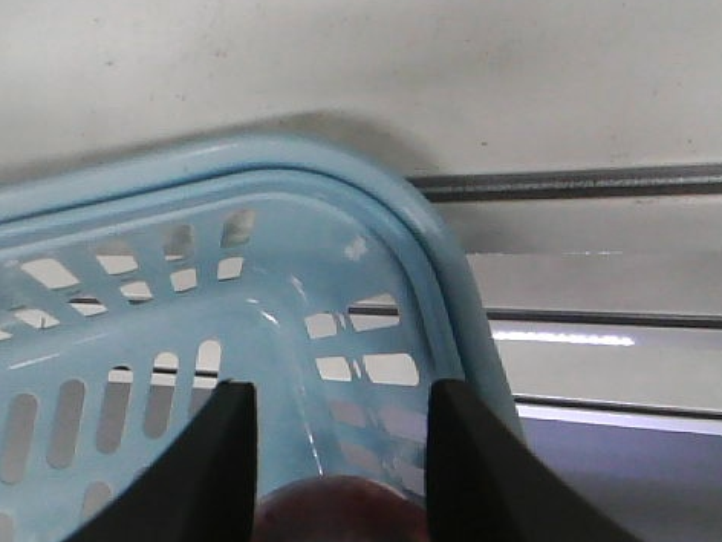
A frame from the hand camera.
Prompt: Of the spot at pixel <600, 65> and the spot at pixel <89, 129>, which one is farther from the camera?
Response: The spot at pixel <89, 129>

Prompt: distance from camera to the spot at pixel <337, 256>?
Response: 7.7 inches

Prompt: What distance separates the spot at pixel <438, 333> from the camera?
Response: 6.5 inches

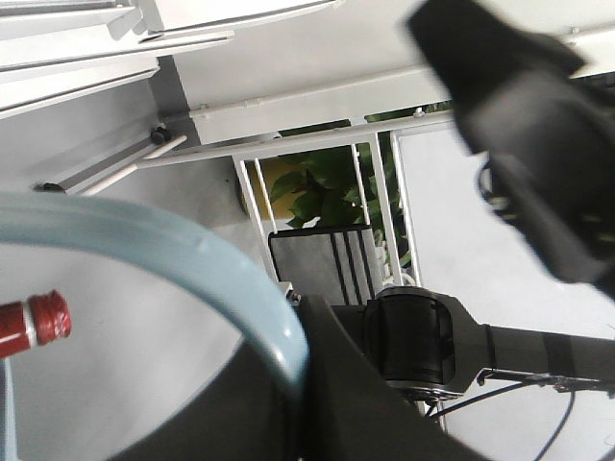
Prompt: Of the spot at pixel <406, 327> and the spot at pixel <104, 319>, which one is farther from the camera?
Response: The spot at pixel <104, 319>

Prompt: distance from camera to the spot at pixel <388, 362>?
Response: 16.2 inches

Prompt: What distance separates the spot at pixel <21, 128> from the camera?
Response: 42.0 inches

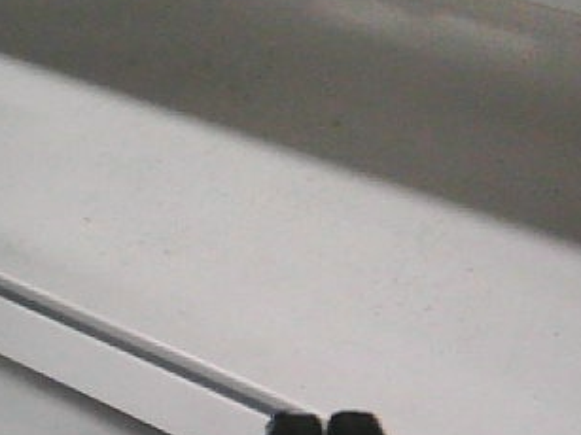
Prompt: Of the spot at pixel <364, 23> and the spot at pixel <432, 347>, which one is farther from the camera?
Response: The spot at pixel <364, 23>

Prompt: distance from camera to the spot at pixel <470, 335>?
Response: 14.7 inches

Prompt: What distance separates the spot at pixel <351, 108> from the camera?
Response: 19.8 inches

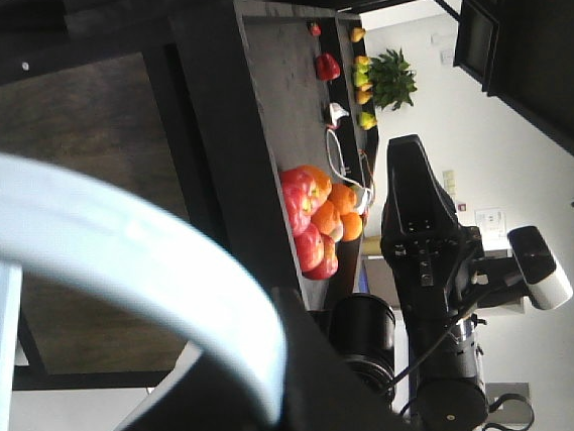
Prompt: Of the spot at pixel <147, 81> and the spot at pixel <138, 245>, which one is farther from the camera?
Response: The spot at pixel <147, 81>

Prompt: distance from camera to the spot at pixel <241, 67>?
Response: 28.7 inches

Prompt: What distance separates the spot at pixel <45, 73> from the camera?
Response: 31.3 inches

